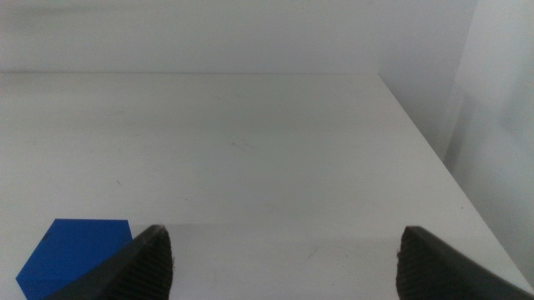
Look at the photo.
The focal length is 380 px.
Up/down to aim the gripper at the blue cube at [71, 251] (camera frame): down
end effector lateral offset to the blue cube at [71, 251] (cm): 13 left
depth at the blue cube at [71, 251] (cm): 24
